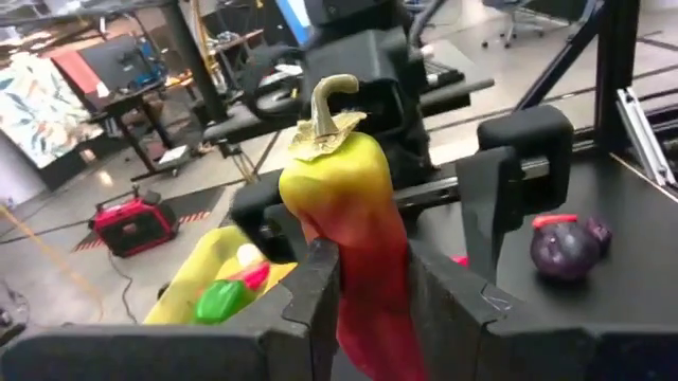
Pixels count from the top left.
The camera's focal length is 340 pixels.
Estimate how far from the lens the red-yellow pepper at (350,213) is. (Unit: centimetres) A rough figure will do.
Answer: Its depth is about 10 centimetres.
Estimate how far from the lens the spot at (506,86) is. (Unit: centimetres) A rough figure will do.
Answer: Its depth is about 298 centimetres.
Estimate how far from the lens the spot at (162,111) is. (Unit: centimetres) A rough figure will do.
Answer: Its depth is about 450 centimetres.
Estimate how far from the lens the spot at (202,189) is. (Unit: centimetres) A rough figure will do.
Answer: Its depth is about 335 centimetres.
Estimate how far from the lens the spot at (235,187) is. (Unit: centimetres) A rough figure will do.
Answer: Its depth is about 313 centimetres.
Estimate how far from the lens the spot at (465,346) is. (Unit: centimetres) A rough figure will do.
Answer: Its depth is about 6 centimetres.
